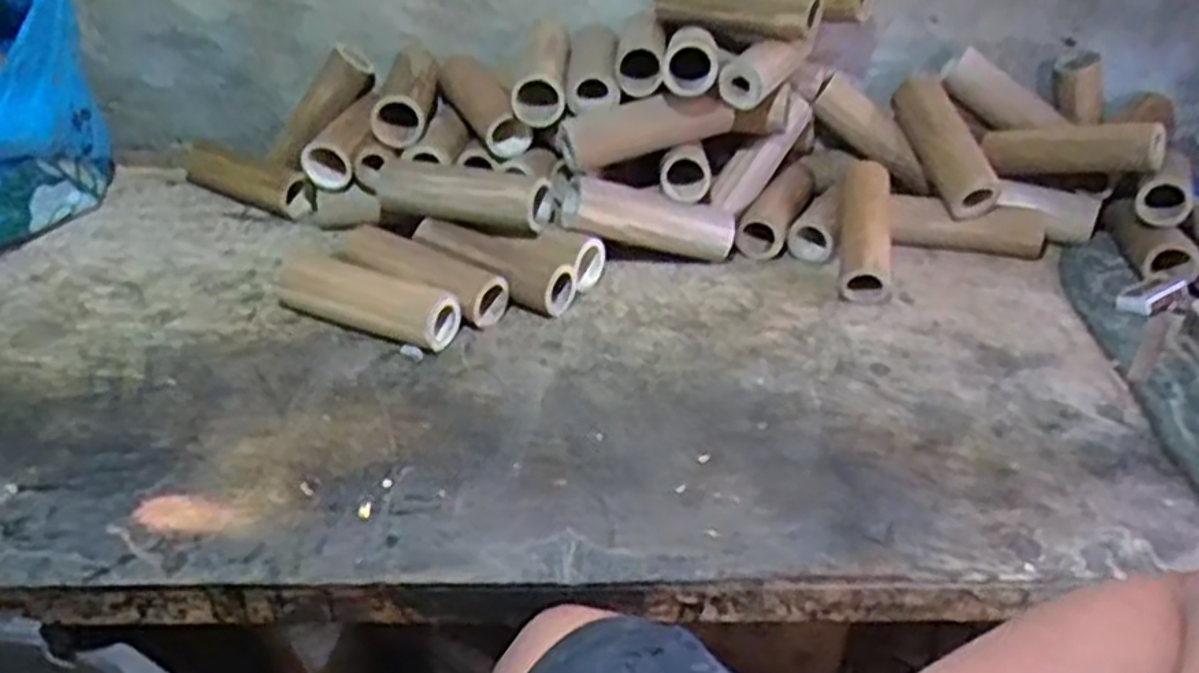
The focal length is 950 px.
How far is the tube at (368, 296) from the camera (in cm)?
92.9
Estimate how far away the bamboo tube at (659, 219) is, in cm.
100.4
